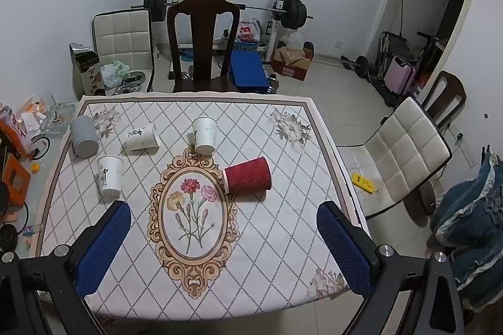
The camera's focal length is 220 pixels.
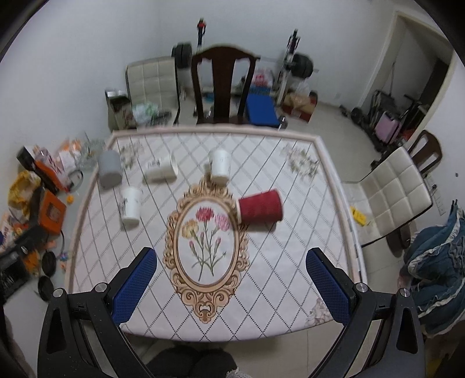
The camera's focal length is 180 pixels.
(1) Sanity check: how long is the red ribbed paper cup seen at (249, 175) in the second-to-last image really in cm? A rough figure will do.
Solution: ~11 cm.
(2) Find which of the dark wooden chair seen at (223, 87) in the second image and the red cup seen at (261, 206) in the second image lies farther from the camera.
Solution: The dark wooden chair.
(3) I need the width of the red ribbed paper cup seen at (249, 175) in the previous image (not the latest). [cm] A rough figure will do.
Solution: ~7 cm.
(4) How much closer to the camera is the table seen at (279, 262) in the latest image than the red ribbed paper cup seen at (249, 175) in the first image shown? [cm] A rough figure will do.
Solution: 9 cm.
